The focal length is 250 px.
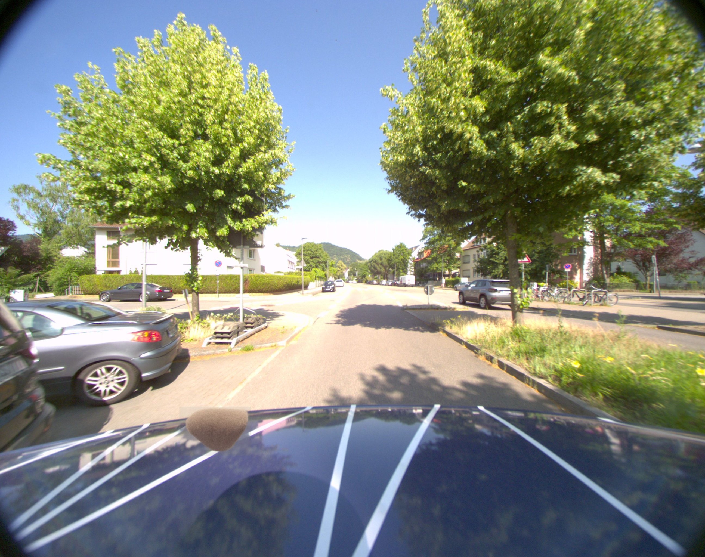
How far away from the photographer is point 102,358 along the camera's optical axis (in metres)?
3.07

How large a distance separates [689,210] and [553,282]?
96.3ft

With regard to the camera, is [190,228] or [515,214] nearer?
[190,228]

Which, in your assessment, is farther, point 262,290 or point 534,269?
point 534,269

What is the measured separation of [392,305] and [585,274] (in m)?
32.7

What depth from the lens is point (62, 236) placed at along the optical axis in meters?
35.2

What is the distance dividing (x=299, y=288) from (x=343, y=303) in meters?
16.6

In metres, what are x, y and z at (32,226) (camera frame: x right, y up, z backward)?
(-44.63, 7.51, -34.35)

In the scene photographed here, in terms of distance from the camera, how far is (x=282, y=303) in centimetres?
1671

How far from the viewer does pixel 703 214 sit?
7.44 m

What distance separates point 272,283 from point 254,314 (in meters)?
10.7

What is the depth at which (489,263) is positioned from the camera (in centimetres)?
3244

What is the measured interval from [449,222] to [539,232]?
76.0 inches

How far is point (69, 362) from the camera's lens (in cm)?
293

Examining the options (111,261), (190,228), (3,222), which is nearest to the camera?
(190,228)

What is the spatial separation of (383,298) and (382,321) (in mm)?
12247

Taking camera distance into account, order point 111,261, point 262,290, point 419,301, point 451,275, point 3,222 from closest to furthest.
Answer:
point 419,301 < point 262,290 < point 111,261 < point 3,222 < point 451,275

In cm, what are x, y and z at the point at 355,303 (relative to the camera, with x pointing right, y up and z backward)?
(8, -148, -1652)

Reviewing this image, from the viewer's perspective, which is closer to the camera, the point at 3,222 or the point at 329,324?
the point at 329,324

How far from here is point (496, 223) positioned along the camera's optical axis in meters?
5.39

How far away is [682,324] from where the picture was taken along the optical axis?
9.32 meters

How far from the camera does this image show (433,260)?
172ft

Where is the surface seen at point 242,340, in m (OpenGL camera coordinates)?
(-2.78, -1.47, -6.19)
